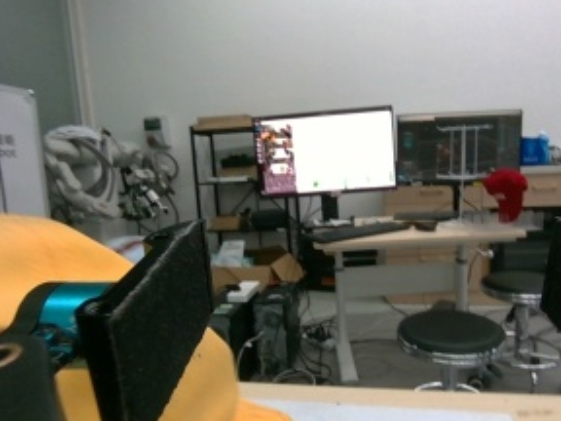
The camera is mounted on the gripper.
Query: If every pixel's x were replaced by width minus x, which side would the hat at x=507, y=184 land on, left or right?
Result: left
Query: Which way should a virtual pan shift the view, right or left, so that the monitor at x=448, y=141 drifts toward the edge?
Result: left
